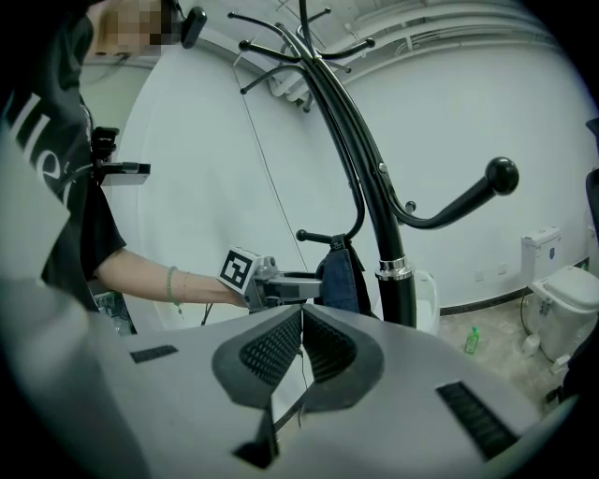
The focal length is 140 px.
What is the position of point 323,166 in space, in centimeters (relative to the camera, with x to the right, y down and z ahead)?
(24.4, -74.5, 140.9)

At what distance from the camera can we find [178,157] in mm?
448

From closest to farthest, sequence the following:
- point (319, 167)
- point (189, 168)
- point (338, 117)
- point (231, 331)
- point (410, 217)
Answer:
point (231, 331) → point (410, 217) → point (338, 117) → point (189, 168) → point (319, 167)

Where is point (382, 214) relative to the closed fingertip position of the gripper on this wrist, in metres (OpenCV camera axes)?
(0.106, -0.080, 0.050)

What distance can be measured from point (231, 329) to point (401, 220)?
0.587ft

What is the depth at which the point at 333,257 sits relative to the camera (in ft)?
0.642

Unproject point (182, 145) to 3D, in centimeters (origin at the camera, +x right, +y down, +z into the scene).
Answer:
(-53.4, -41.3, 46.0)

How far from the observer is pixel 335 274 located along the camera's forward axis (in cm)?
19.1

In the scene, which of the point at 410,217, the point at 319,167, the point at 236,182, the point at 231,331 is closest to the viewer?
the point at 231,331

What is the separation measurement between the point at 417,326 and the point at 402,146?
1.326 metres

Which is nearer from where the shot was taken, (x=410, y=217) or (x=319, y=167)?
(x=410, y=217)

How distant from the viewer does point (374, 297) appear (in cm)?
132.2

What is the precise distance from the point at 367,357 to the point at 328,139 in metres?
1.676

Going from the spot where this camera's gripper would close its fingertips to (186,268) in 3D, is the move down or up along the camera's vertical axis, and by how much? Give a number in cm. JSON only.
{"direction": "down", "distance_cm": 6.2}

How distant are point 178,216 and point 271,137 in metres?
0.889

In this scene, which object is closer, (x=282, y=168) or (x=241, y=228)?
(x=241, y=228)

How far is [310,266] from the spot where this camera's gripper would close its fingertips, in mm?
898

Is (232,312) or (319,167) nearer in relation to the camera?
(232,312)

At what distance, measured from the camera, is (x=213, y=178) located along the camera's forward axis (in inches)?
22.65

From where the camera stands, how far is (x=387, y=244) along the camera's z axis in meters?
0.160

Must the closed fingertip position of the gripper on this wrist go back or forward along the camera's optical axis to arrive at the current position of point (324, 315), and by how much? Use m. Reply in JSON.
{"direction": "back", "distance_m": 0.023}

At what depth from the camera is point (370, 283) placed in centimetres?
133.9

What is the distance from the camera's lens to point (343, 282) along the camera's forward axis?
0.185 metres

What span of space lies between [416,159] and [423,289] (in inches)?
39.68

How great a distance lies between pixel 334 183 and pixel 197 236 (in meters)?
1.282

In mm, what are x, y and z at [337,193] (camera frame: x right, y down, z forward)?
(374, -442, 1374)

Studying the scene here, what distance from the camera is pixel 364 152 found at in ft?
0.494
